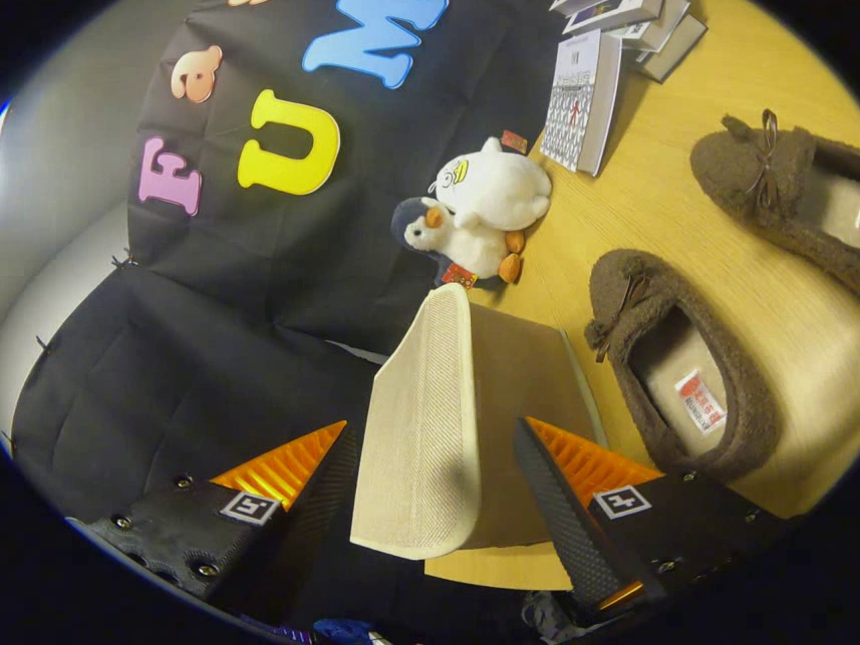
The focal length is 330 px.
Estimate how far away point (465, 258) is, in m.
0.538
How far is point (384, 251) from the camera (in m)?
0.945
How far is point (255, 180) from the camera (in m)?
0.813
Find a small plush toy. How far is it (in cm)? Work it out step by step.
Location: (472, 252)
Edges: (391, 226), (518, 273)
Apparent span = sqrt((518 - 391)^2 + (273 - 226)^2) = 135 px
Physical span: about 22.9 cm
Depth = focal length * physical span / apparent span = 330 * 22.9 / 135 = 56.0 cm
